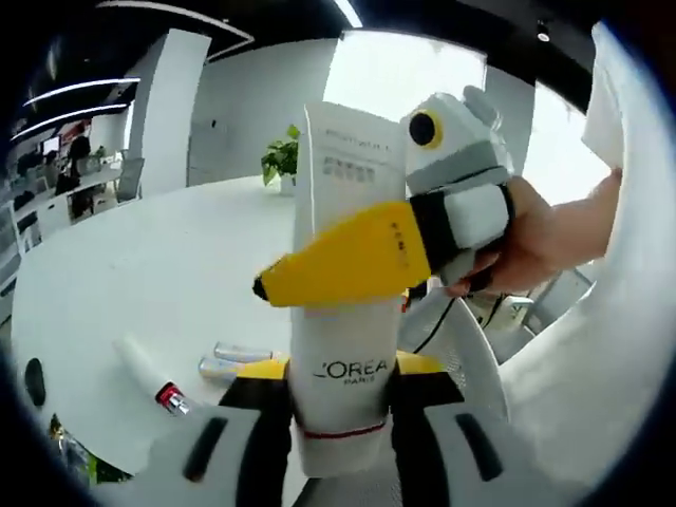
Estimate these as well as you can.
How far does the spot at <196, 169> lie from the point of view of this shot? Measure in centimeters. 275.9 centimeters
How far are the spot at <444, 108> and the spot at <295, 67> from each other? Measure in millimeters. 2993 millimeters
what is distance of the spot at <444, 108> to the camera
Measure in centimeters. 10.8 centimeters
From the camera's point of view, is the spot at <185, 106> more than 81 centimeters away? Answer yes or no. yes
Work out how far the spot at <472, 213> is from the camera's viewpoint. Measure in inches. 2.8 inches
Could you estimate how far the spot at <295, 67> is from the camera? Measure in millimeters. 2002 millimeters
